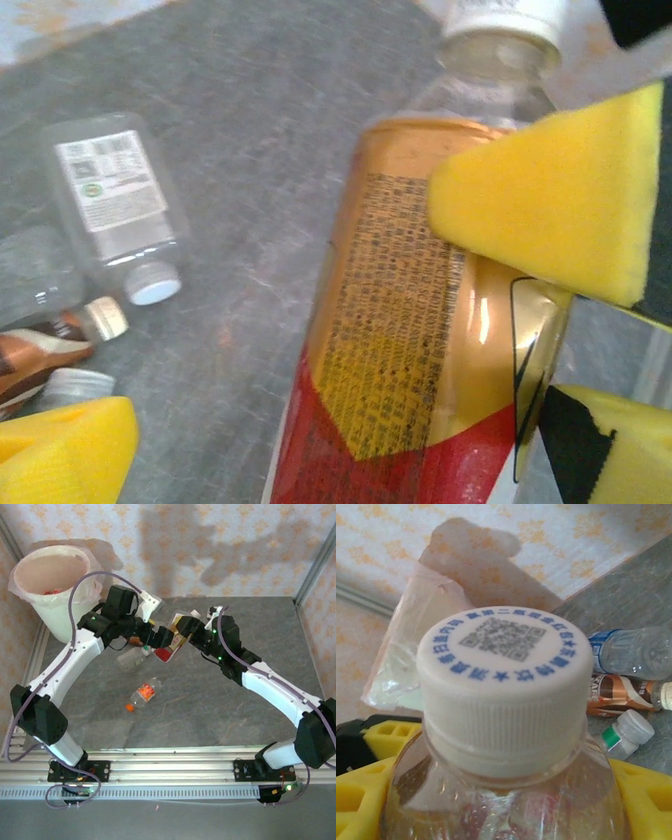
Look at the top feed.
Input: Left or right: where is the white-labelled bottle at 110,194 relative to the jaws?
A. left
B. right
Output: A
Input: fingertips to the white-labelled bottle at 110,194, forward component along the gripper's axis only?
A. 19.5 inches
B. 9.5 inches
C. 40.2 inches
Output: B
